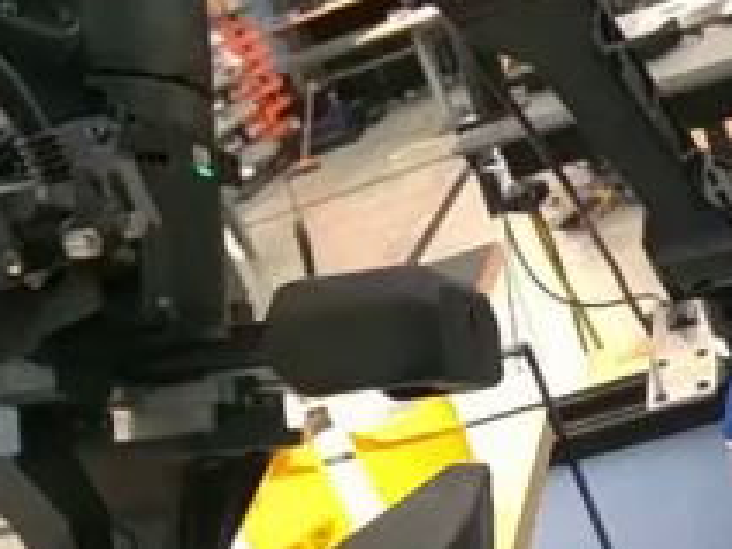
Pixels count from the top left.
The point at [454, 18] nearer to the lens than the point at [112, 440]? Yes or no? No
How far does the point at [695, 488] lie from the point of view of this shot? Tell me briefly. 66 cm from the camera.
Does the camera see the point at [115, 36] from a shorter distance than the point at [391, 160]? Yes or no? Yes
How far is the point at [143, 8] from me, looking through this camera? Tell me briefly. The depth is 29 cm.
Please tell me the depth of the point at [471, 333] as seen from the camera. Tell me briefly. It's roughly 27 cm from the lens.
